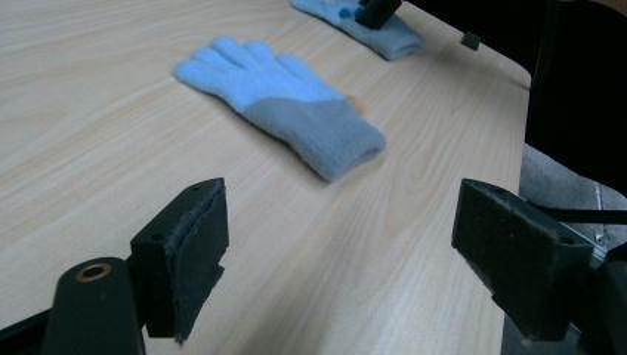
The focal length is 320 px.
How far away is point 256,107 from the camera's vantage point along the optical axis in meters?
0.183

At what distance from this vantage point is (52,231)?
0.403 ft

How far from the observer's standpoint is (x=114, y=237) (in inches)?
5.05

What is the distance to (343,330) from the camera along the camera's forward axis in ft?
0.429

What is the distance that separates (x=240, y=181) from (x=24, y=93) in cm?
11.4

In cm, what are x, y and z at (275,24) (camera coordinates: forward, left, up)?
(27.5, 3.3, 13.2)

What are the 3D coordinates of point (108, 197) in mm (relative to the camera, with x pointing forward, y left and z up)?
(138, 88, -8)

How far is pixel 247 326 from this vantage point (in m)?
0.121

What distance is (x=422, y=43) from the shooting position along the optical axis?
0.326 metres

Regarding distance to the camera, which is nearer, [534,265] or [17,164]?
[534,265]

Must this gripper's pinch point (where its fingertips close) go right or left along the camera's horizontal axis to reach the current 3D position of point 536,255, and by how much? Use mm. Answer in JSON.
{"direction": "right", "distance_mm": 38}

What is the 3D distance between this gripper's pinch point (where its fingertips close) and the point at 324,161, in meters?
0.056

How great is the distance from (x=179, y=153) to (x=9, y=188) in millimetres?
66

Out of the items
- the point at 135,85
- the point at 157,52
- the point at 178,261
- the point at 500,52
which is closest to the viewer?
the point at 178,261

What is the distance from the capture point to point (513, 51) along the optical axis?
1.313 feet

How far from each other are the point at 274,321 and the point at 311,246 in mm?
38

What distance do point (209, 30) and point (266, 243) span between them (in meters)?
0.178

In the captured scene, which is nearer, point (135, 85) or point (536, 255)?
point (536, 255)

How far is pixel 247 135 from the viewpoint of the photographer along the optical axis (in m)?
0.184

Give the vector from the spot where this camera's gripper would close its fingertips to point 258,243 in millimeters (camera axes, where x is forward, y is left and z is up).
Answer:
(31, 35, -22)

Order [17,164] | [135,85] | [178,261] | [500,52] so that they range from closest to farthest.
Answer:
[178,261]
[17,164]
[135,85]
[500,52]

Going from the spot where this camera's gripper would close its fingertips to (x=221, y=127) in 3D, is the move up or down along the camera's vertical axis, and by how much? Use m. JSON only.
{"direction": "up", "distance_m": 0.036}

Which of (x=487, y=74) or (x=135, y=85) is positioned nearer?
(x=135, y=85)

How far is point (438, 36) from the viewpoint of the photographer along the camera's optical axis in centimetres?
37.1

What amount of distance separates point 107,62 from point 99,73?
0.036 ft

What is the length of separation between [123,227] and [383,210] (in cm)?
12.6

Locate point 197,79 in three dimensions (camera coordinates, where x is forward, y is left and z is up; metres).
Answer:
(0.193, 0.070, 0.059)
